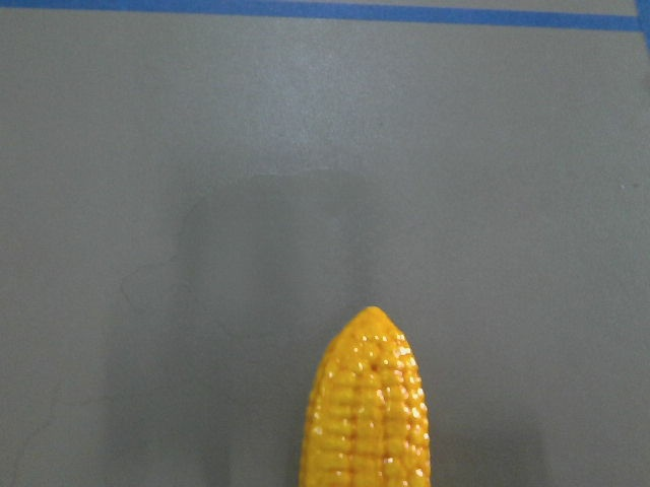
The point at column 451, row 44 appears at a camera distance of 0.236 m.
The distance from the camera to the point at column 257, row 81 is 0.222 m.
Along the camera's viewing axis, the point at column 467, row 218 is 0.206 m out.
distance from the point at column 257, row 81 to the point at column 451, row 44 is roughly 0.100 m
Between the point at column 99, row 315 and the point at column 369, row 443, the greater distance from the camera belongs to the point at column 99, row 315.
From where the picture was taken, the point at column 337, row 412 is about 0.141 m away.
